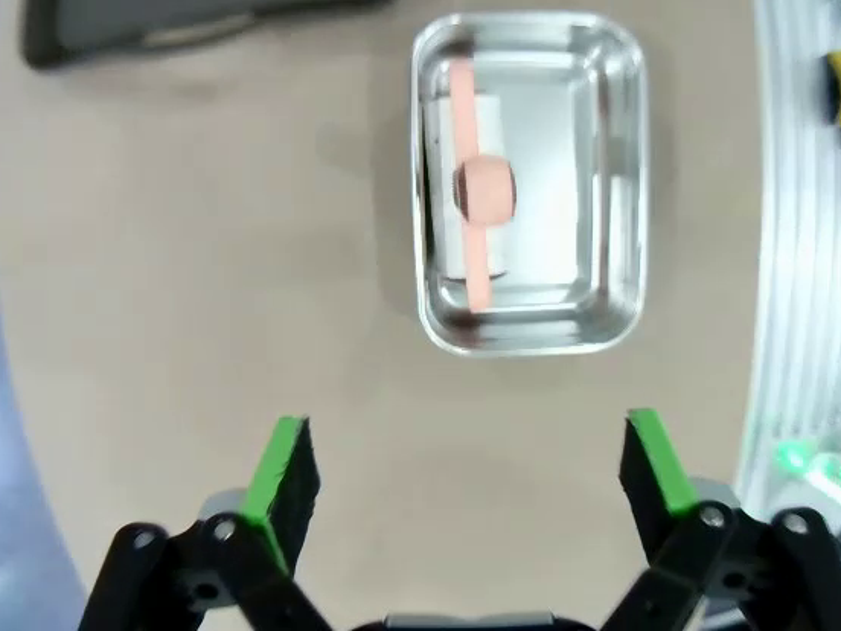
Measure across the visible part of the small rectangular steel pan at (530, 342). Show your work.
Actual size ≈ 18.8 cm
Edges: (530, 11), (530, 354)
Size in pixels = 354 − 11 = 343 px
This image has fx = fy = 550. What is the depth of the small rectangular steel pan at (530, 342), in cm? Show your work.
Depth = focal length × actual size / size in pixels = 550 × 18.8 / 343 = 30.1 cm
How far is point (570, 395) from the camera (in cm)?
37.2
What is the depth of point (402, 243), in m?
0.348
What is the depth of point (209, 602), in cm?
9.0
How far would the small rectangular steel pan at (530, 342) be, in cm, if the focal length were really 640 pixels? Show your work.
Depth = focal length × actual size / size in pixels = 640 × 18.8 / 343 = 35.1 cm
